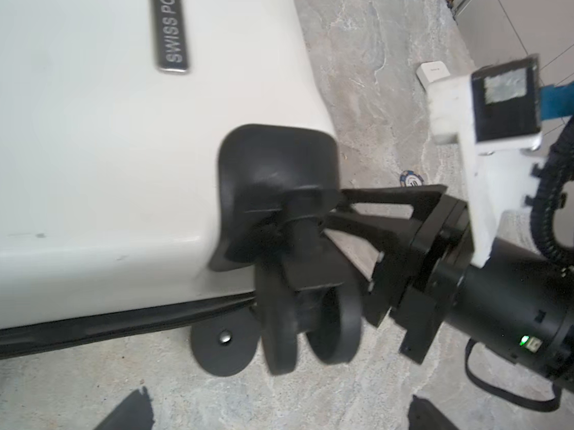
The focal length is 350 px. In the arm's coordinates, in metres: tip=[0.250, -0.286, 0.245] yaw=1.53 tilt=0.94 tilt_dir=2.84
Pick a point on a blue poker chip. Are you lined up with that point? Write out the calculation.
Blue poker chip: at (408, 174)
Spot straight below the gripper: (181, 390)
Gap right in the picture ≈ 0.278 m
Gap up in the picture ≈ 0.247 m
Picture right, in the arm's axes = (cos(yaw), sin(yaw)) = (cos(1.53), sin(1.53)) = (0.041, 0.999)
Picture up, in the arm's axes = (-sin(yaw), cos(yaw)) = (-0.999, 0.041)
Move = gap right × picture right + gap up × picture up = 0.278 × (0.041, 0.999) + 0.247 × (-0.999, 0.041) = (-0.235, 0.288) m
Goal = tip + move = (0.250, -0.286) + (-0.235, 0.288) = (0.015, 0.002) m
Distance to move = √((-0.235)² + 0.288²) = 0.372 m
Lined up (within 0.02 m)? 0.372 ≥ 0.02, so no
